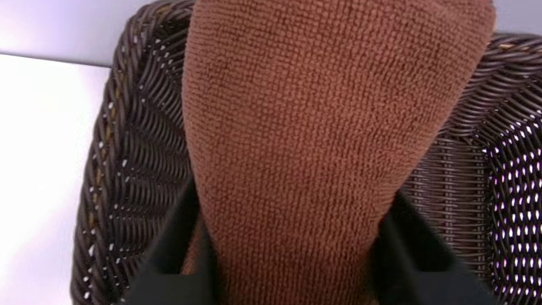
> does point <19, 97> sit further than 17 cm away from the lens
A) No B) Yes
B)
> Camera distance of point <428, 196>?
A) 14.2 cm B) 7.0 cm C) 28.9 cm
C)
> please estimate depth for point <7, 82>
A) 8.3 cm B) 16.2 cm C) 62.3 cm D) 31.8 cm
D)
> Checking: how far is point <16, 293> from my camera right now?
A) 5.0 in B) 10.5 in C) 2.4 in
B)
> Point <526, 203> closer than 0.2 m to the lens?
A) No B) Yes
A)
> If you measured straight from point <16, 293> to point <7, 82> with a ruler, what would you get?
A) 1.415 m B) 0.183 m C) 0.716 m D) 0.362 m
B)
